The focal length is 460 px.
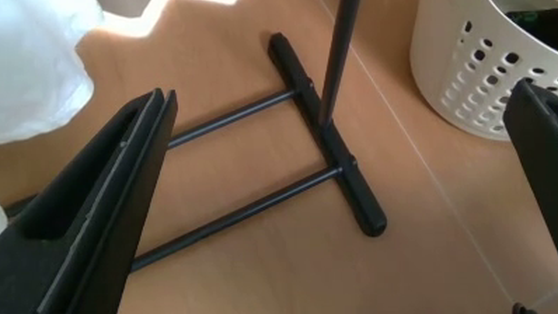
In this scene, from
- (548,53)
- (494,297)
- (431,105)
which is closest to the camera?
(548,53)

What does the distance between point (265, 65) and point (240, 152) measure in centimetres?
18.3

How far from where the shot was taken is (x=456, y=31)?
1.965 feet

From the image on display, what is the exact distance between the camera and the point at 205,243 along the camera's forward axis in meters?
0.763

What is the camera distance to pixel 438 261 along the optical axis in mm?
748

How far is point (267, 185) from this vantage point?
0.795m

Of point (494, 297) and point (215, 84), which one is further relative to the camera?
point (215, 84)

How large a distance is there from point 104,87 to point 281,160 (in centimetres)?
35.7

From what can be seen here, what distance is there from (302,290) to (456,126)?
392 millimetres

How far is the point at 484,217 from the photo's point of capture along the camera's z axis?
77.0cm

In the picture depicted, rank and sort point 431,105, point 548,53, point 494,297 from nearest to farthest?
point 548,53, point 494,297, point 431,105

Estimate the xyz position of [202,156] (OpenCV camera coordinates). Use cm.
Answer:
(-13.3, -0.3, 81.4)

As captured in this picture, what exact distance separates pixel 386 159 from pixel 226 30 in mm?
403

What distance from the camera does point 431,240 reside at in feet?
2.492

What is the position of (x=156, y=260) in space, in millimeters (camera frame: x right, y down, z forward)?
(-190, 159, 739)

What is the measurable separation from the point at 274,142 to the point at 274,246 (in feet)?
0.595

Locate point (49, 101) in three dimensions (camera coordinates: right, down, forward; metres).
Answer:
(-0.223, -0.055, 0.454)

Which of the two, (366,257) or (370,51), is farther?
(370,51)

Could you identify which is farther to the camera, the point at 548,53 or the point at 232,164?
the point at 232,164

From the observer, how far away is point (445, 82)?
713 mm

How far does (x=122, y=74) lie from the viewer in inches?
34.24

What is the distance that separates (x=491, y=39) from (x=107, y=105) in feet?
2.138

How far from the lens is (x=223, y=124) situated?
2.673 ft
